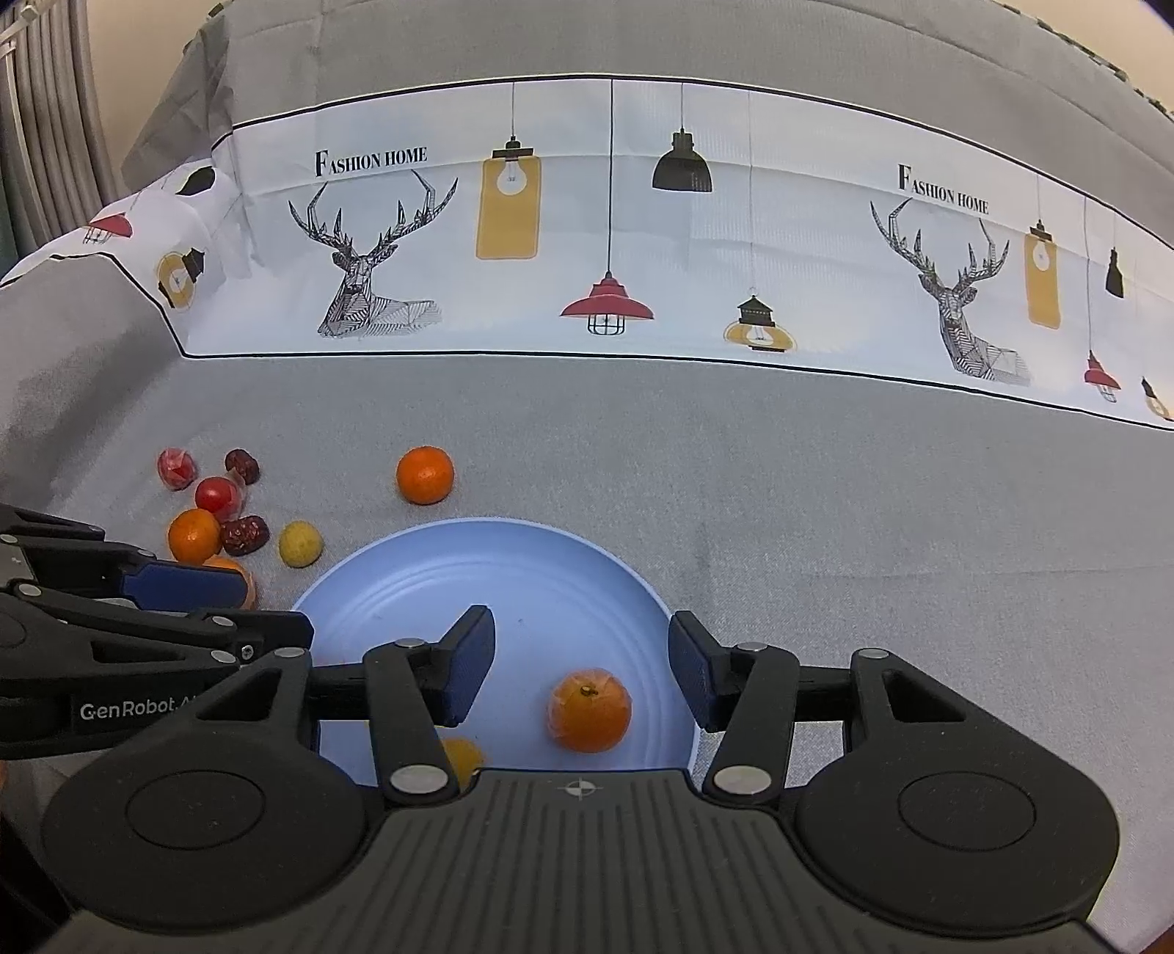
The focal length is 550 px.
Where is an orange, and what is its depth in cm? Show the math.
Pixel: (588, 713)
Edges: (547, 710), (631, 710)
Apparent size = 631 - 547 = 84 px
Real size ~ 3.4 cm
Distance = focal length * real size / apparent size = 550 * 3.4 / 84 = 22.3 cm
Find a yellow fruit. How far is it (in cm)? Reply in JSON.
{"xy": [299, 544], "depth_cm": 28.9}
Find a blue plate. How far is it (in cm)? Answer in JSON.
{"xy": [569, 607], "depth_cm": 27.1}
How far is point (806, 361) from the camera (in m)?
0.439
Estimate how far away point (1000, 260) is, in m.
0.446
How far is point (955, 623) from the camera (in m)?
0.258
